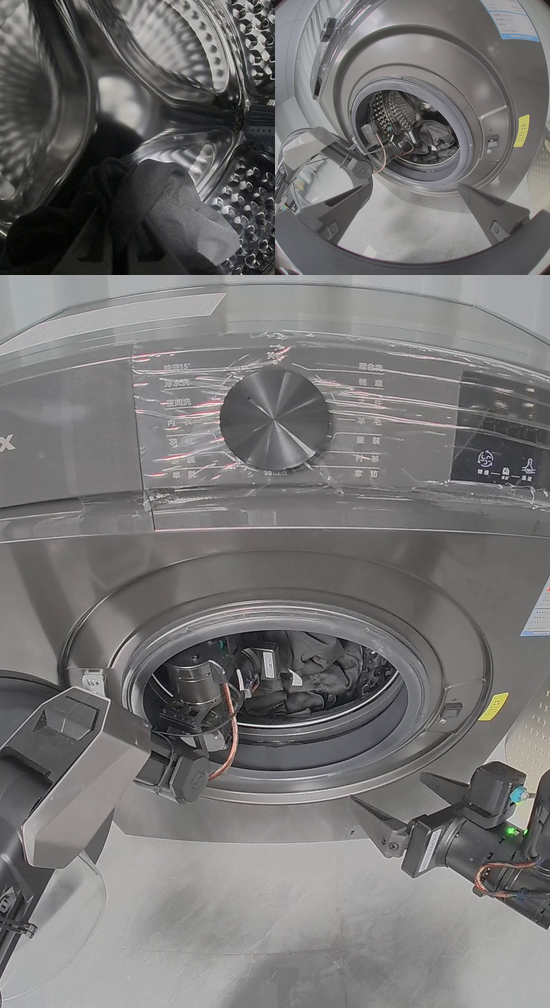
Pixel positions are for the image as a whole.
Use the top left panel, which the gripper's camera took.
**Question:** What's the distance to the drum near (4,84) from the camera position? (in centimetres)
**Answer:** 14.0

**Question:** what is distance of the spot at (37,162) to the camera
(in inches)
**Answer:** 6.6

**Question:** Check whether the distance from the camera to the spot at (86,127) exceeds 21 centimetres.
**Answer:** no

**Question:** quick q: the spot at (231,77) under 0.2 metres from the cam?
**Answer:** no

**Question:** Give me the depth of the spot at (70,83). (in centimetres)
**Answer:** 14.8

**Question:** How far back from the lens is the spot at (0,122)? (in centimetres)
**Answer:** 14.9

